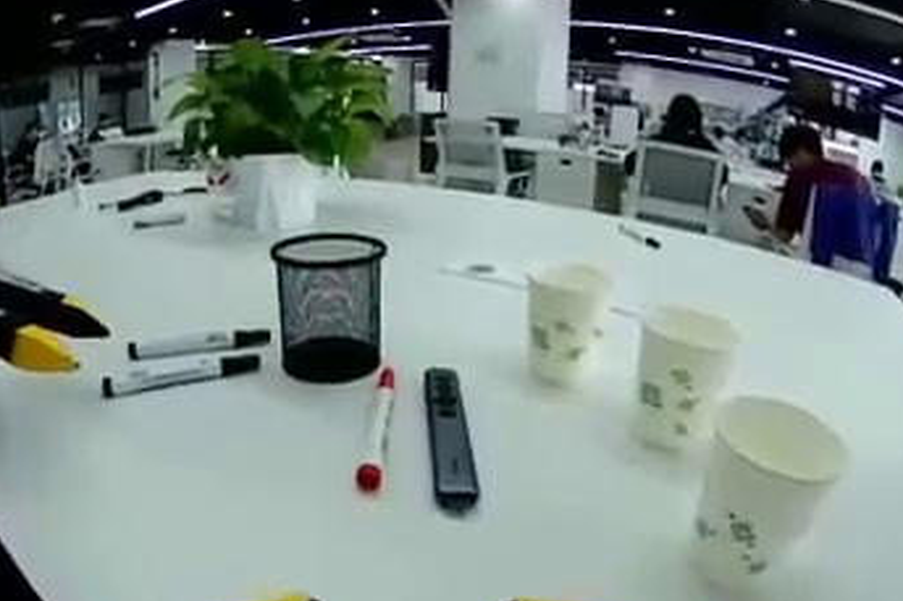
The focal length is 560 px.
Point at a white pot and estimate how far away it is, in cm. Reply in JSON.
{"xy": [274, 185], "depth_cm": 86.8}
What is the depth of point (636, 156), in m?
2.428
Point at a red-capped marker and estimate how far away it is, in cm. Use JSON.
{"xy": [371, 463], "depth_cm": 31.9}
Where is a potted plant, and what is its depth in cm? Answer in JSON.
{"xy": [284, 114], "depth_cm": 78.1}
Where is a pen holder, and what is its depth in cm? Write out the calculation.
Location: (326, 271)
Edges: (279, 308), (379, 308)
Size in the image = 379 - 279 = 100 px
Actual size: about 7.5 cm
Depth = focal length * actual size / size in the image = 560 * 7.5 / 100 = 42.0 cm
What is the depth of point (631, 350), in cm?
49.1
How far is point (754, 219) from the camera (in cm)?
232.2
